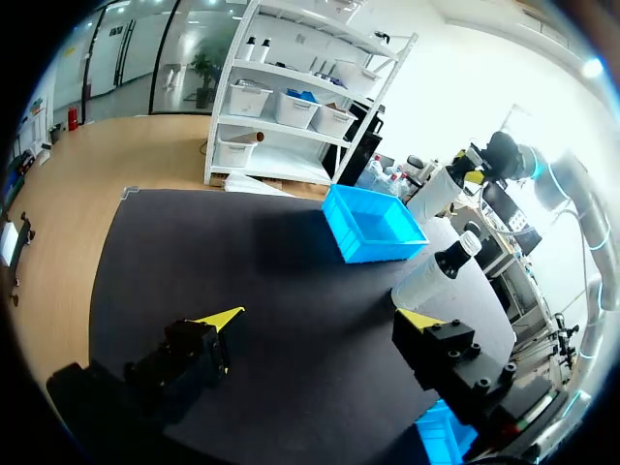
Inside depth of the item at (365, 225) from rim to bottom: 6.8 cm
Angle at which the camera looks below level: 41°
